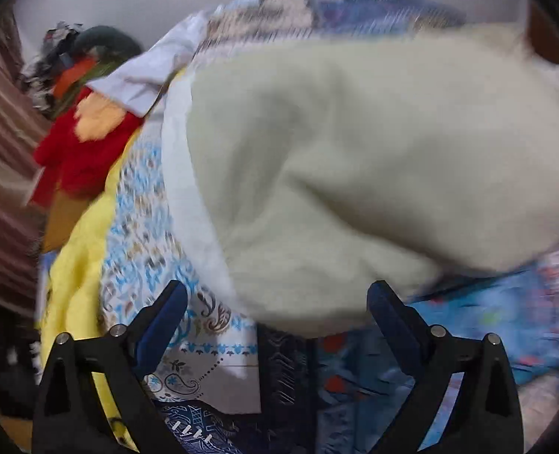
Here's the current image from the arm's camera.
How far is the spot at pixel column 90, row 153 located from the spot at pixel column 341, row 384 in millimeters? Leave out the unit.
417
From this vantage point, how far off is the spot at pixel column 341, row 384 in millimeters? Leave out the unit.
112
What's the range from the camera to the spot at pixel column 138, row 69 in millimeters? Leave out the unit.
315
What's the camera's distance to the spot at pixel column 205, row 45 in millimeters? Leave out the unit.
305
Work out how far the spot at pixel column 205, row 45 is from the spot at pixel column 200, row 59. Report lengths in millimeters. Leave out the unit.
74
